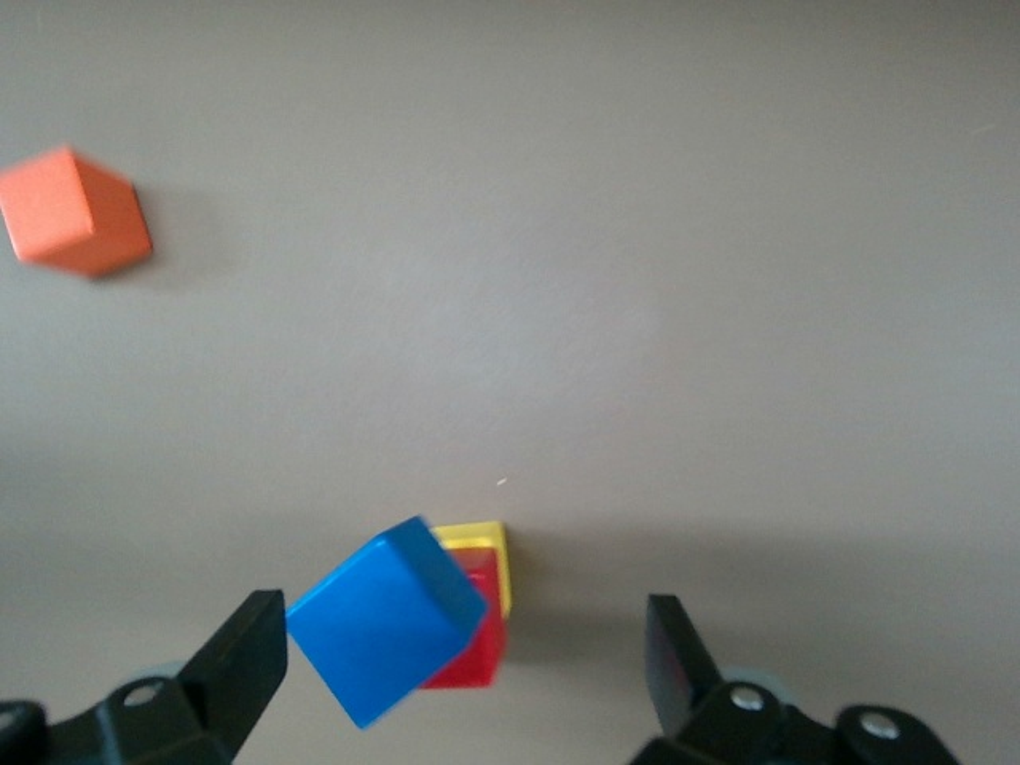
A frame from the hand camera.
Width across the blue block at (399,609), please.

roughly 0.061 m

Tell me the distance between the camera and the blue block at (399,609).

roughly 0.212 m

How far would I have to move to get from the red block at (472,670) to the blue block at (399,609) in a straight line?

roughly 0.052 m

